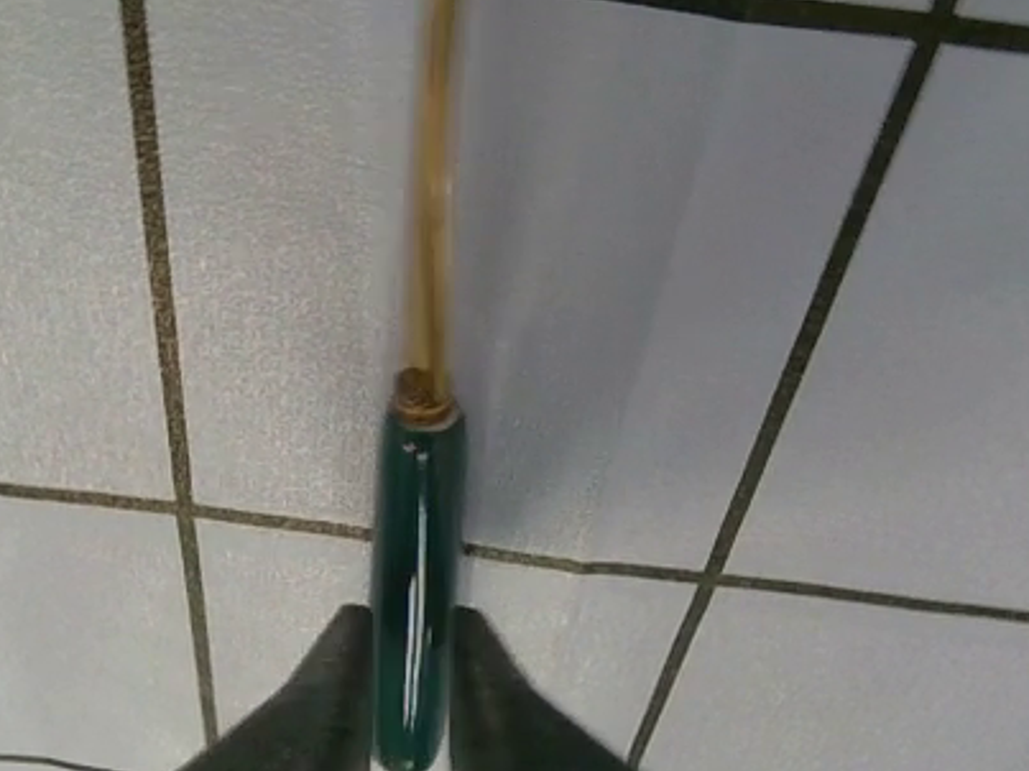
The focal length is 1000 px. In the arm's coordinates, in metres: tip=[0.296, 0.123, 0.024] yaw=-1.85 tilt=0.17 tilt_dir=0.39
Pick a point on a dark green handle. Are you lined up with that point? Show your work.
Dark green handle: at (422, 458)
Going straight down, the gripper lands at: (408, 623)
Gap right in the picture ≈ 0.002 m
Gap up in the picture ≈ 0.027 m
Picture right, in the arm's axes = (cos(yaw), sin(yaw)) = (cos(-1.85), sin(-1.85)) = (-0.276, -0.961)
Picture up, in the arm's axes = (-sin(yaw), cos(yaw)) = (0.961, -0.276)
Move = gap right * picture right + gap up * picture up = 0.002 * (-0.276, -0.961) + 0.027 * (0.961, -0.276) = (0.025, -0.009) m
Target = tip + move = (0.296, 0.123) + (0.025, -0.009) = (0.321, 0.114) m
Distance to move = sqrt(0.025^2 + (-0.009)^2) = 0.027 m
Lined up (within 0.02 m)? 0.027 >= 0.02, so no
